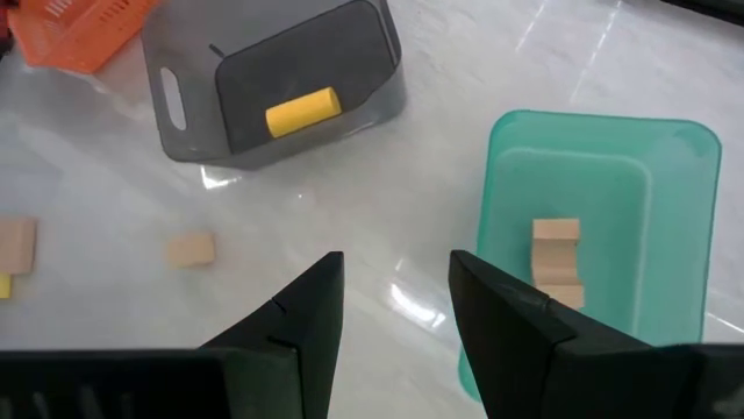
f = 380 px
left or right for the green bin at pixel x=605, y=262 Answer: right
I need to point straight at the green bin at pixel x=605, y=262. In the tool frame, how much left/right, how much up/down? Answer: right: 16.5 cm, down: 8.0 cm
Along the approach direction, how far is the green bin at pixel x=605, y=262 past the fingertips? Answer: 15.1 cm
